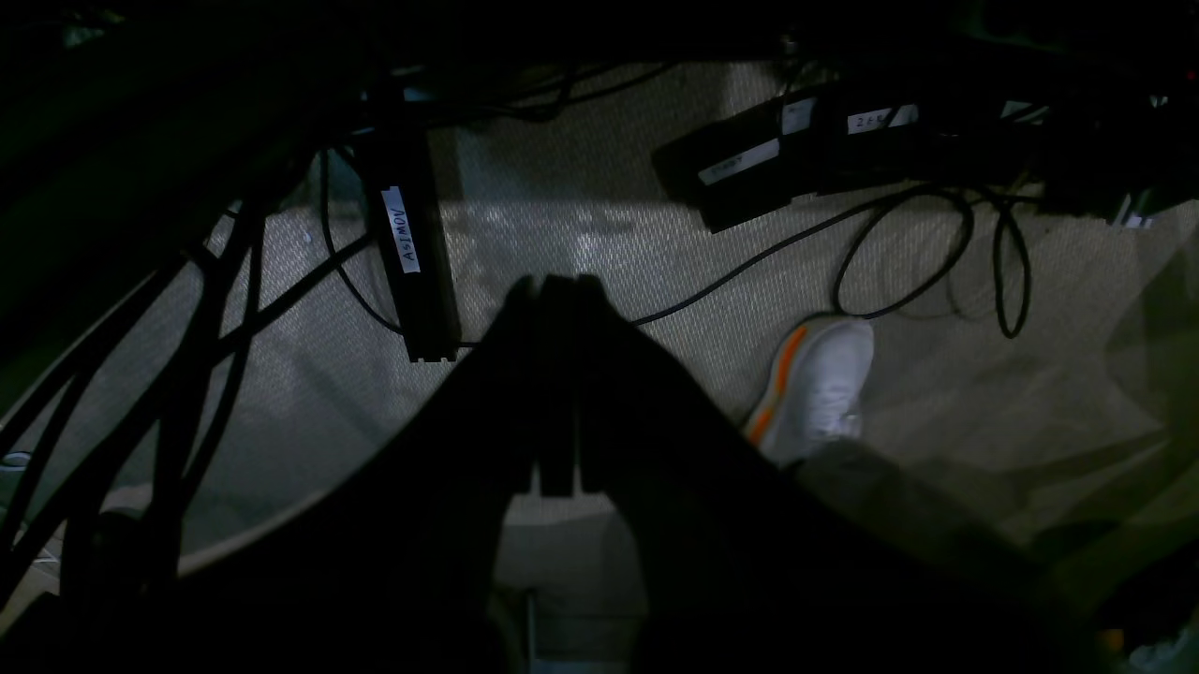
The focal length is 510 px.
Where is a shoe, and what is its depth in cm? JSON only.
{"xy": [835, 347], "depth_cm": 65.1}
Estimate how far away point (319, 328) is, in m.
0.570
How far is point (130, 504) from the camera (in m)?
0.670
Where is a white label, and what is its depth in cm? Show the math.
Pixel: (401, 232)
Edges: (389, 188), (412, 272)
Apparent span = sqrt((412 - 389)^2 + (272 - 188)^2) = 87 px
Physical span: about 8.0 cm
Distance = focal length * physical span / apparent span = 510 * 8.0 / 87 = 46.9 cm
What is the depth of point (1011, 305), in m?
0.671
